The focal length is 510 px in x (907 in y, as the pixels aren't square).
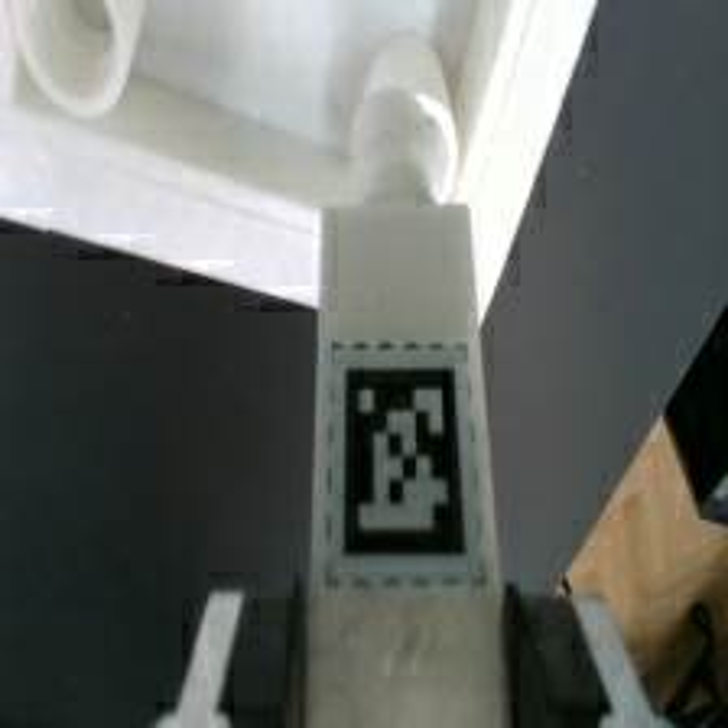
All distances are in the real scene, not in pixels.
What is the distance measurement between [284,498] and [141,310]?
105 mm

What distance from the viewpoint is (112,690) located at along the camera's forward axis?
37.5 centimetres

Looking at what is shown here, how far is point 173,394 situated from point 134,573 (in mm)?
99

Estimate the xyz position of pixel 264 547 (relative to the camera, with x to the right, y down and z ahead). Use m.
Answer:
(-0.066, 0.067, 0.323)

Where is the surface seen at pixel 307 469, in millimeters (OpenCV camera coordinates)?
(-36, 36, 296)

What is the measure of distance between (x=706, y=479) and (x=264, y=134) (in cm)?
91.3

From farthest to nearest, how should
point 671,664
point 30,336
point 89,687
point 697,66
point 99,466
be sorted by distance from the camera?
point 671,664 → point 89,687 → point 99,466 → point 30,336 → point 697,66

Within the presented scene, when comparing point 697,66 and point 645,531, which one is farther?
point 645,531

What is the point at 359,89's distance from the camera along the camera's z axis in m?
0.20

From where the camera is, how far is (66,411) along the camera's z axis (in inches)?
10.24

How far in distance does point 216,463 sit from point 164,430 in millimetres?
29

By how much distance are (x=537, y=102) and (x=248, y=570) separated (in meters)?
0.24

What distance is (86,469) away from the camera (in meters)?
0.28

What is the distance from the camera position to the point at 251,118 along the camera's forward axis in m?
0.20

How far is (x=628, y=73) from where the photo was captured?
21.5cm

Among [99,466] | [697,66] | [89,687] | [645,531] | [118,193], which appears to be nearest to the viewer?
[118,193]

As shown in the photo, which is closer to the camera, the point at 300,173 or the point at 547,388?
the point at 300,173

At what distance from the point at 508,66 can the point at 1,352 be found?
23.6cm

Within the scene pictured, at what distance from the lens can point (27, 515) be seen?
28.9 centimetres

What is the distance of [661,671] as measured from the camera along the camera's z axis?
84.16 inches

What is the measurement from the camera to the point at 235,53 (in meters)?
0.19

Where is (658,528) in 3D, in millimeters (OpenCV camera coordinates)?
(968, 320, 1726)

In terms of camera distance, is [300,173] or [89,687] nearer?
[300,173]
